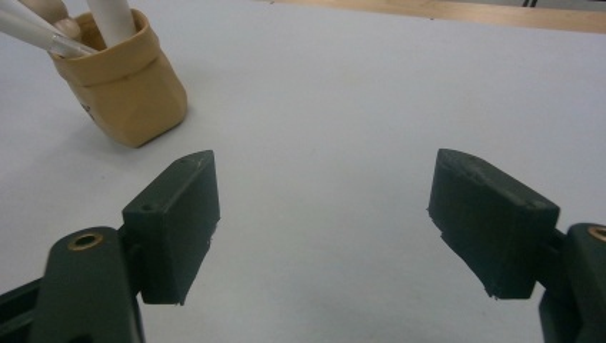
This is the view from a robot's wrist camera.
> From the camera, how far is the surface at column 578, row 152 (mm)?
Approx. 201 mm.
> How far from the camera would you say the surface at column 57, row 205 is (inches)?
Approx. 8.3 in.
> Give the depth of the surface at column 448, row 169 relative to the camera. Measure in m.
Approx. 0.090 m.
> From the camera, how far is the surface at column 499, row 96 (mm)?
Approx. 244 mm.
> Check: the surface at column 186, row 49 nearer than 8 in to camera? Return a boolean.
False
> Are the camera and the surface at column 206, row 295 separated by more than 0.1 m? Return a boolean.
True
